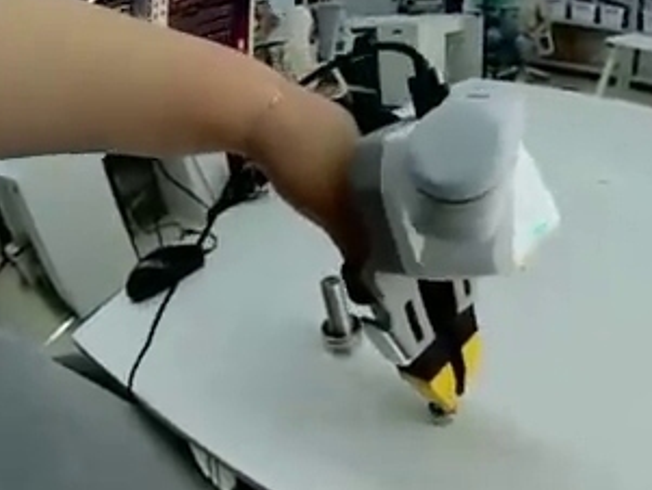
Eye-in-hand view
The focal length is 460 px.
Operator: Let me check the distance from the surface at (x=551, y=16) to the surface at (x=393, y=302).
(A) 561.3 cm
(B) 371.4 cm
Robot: A
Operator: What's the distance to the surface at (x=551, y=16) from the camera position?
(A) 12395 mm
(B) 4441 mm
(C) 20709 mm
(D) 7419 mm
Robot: B
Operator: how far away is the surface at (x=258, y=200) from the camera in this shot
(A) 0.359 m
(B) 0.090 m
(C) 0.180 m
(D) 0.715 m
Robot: D
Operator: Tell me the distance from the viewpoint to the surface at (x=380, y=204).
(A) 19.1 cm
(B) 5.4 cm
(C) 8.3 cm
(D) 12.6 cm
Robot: A
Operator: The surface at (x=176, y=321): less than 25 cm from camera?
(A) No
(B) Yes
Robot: A
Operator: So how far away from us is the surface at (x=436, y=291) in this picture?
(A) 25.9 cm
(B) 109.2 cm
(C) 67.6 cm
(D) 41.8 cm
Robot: A
